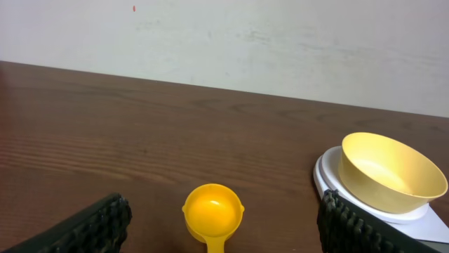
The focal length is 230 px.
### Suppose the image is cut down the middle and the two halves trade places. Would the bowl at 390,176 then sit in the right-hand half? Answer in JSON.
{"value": "no"}

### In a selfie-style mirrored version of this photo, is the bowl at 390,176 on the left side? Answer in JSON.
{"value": "yes"}

